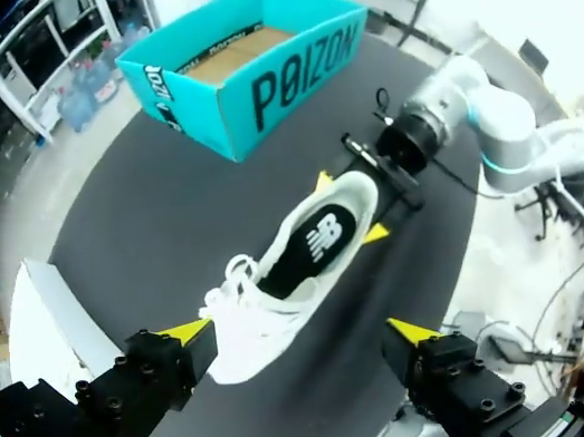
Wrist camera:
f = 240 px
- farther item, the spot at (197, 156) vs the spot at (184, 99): The spot at (197, 156)
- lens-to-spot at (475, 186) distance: 0.371 meters
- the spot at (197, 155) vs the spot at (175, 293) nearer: The spot at (175, 293)
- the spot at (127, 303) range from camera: 0.285 meters
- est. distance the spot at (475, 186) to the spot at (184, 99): 0.531 meters
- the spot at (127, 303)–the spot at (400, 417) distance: 1.150 meters
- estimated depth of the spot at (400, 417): 0.698 meters
